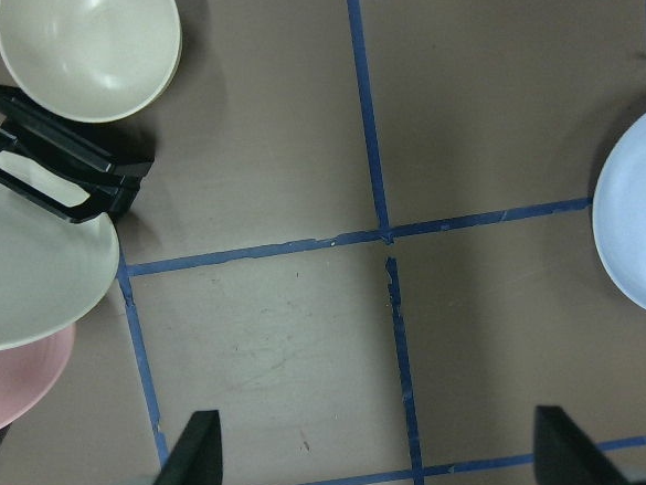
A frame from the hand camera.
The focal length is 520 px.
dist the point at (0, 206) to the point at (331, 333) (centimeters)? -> Roughly 29.4 centimeters.
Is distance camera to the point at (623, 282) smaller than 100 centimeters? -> Yes.
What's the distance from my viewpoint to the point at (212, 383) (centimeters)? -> Roughly 49.4 centimeters.
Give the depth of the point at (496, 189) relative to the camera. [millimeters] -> Roughly 448 millimeters.
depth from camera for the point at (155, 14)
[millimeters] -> Roughly 411 millimeters.
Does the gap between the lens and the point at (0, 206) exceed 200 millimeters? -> Yes.
